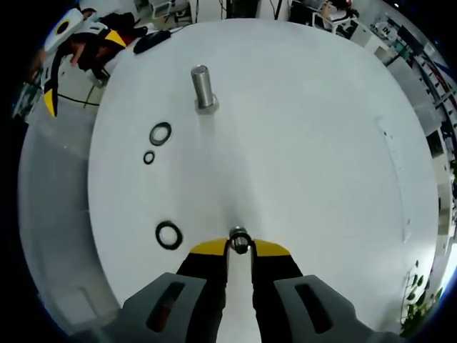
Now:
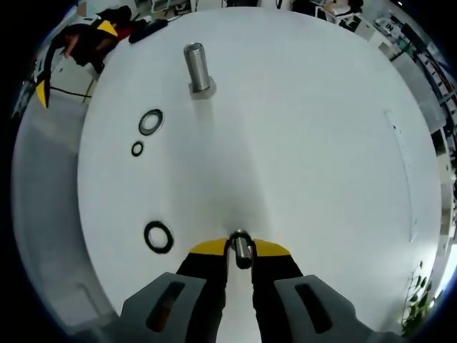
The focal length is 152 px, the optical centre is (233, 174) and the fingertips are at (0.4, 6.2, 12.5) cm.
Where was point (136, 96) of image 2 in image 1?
[144, 108]
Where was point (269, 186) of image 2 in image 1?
[265, 191]
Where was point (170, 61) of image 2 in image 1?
[174, 74]
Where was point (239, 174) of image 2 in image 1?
[239, 181]
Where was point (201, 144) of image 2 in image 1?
[206, 155]
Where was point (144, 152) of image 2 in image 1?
[155, 161]
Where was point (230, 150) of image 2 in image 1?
[231, 160]
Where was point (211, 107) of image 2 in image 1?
[214, 121]
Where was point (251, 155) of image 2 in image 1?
[250, 164]
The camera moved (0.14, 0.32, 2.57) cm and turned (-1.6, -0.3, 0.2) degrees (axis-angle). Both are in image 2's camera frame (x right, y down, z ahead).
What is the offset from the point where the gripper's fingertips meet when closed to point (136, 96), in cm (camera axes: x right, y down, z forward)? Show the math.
Same point in image 1: (144, 108)
Lens distortion: too large to triangulate
Depth by eye ≈ 16.1 cm
Right of the camera ≈ -13.8 cm
Down from the camera ≈ -11.0 cm
Offset = (right, down, depth) − fingertips = (-13.8, -11.0, 16.1) − (0.4, 6.2, 12.5) = (-14.2, -17.2, 3.6) cm
Between the fingers? no
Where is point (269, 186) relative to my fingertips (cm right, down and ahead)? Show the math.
Same point in image 1: (265, 191)
Lens distortion: small
With the camera's turn undone = (265, 191) rotated by (1.6, 0.3, -0.2) degrees = (266, 187)
Disparity in x = 266 − 269 = -3 px, too small to triangulate
Depth by eye ≈ 13.9 cm
Right of the camera = (x − centre x) × depth ÷ focal length = (269 − 233) × 13.9 ÷ 152 = 3.3 cm
Down from the camera = (y − centre y) × depth ÷ focal length = (186 − 174) × 13.9 ÷ 152 = 1.1 cm
Offset = (right, down, depth) − fingertips = (3.3, 1.1, 13.9) − (0.4, 6.2, 12.5) = (2.9, -5.1, 1.4) cm
Between the fingers? no
